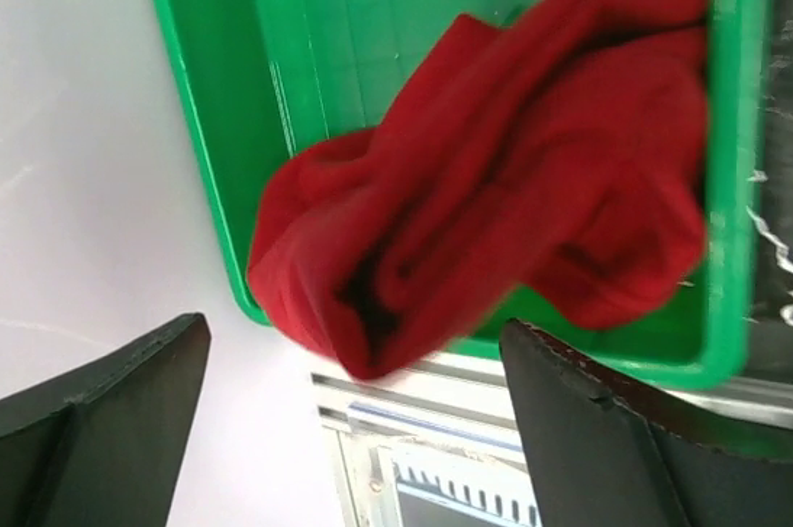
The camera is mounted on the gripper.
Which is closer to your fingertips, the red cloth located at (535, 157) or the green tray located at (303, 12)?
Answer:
red cloth
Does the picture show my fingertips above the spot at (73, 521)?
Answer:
yes
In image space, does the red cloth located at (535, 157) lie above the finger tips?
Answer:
yes
